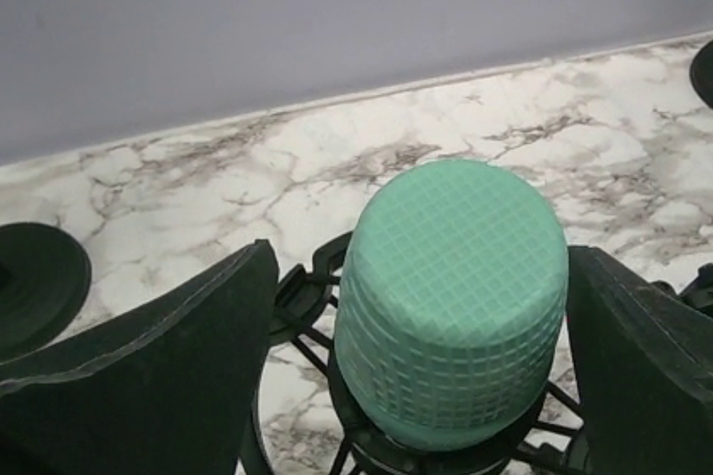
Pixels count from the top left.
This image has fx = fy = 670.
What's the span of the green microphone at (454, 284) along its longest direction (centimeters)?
5.7
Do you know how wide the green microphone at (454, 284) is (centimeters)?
3.7
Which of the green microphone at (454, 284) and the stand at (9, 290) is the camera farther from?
stand
